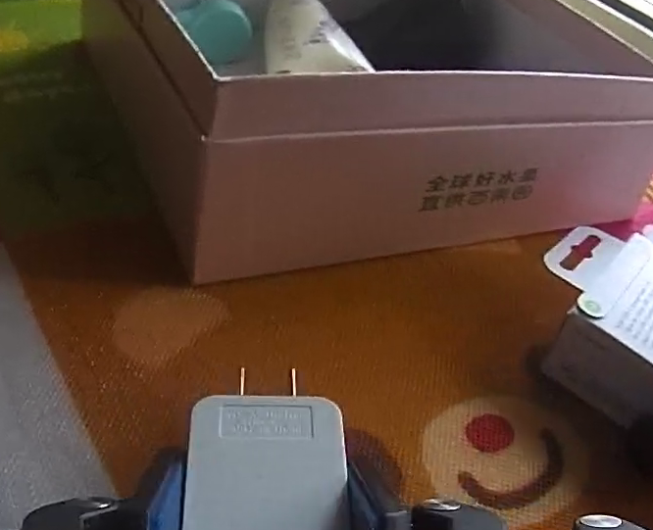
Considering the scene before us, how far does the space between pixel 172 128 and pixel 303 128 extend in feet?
0.144

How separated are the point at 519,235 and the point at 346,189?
87 mm

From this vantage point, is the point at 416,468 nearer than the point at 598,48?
Yes

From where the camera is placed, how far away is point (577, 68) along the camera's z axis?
31.6cm

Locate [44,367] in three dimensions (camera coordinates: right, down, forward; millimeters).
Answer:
(-74, 27, 183)

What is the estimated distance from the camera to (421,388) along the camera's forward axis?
20.4 cm

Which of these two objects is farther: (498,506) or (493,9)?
(493,9)

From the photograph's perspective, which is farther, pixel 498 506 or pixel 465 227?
pixel 465 227

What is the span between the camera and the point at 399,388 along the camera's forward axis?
20.3 cm

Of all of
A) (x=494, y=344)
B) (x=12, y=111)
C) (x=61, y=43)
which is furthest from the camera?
(x=61, y=43)

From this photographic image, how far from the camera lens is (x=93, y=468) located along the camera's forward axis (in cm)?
16.2

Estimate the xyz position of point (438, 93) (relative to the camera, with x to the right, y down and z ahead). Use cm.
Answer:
(3.4, -5.1, 21.2)

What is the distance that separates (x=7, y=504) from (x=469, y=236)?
0.581ft

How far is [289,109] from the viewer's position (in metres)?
0.193

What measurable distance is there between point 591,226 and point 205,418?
0.668ft

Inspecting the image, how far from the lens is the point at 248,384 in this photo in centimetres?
19.3

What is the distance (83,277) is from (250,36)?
169 millimetres

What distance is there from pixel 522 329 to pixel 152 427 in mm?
122

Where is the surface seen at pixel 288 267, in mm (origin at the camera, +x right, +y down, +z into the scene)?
(-12, 1, 230)

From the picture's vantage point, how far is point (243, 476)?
133 mm

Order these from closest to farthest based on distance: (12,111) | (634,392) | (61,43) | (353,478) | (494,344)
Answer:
1. (353,478)
2. (634,392)
3. (494,344)
4. (12,111)
5. (61,43)

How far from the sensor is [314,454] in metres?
0.138

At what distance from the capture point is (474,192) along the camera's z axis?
24.4 cm
